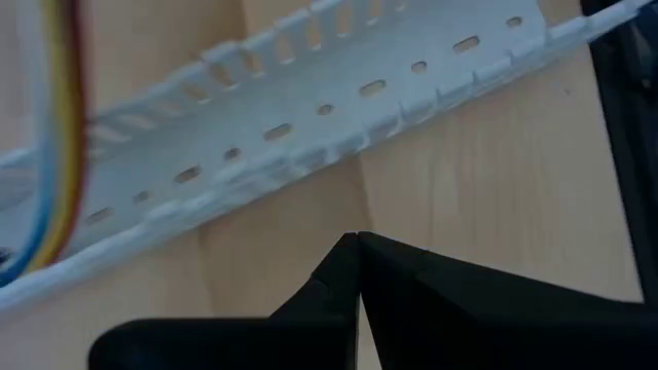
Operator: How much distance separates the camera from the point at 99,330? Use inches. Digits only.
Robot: 6.4
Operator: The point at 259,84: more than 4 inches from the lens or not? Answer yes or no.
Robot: yes
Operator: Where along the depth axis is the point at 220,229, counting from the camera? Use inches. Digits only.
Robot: 6.2
